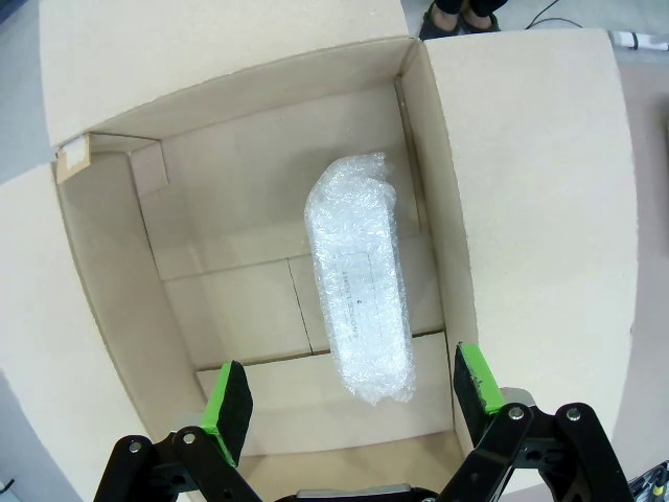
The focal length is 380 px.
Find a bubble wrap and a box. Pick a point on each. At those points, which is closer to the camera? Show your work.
Bubble wrap: at (349, 219), depth: about 22.5 cm
Box: at (157, 253), depth: about 32.7 cm
Compare the depths: 22.5 < 32.7
Answer: bubble wrap
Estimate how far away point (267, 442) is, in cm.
37.5
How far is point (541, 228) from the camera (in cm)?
19.5
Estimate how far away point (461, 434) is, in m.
0.329
